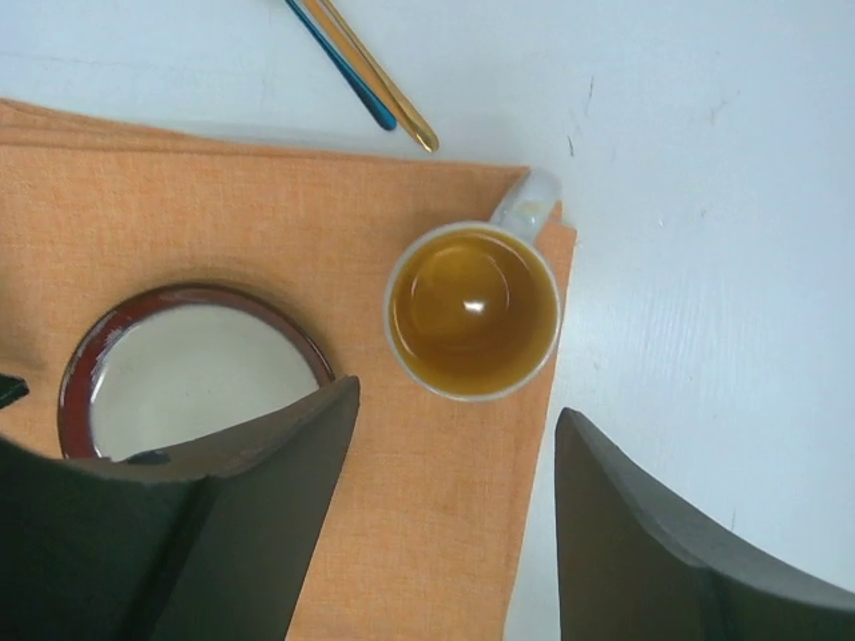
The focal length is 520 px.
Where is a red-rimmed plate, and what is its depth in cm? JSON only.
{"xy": [185, 361], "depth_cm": 36.9}
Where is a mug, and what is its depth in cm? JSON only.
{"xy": [473, 299], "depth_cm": 31.1}
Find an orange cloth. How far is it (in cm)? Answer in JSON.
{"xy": [116, 210], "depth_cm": 35.2}
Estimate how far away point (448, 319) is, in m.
0.311
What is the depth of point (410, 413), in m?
0.382
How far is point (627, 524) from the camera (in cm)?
8.0
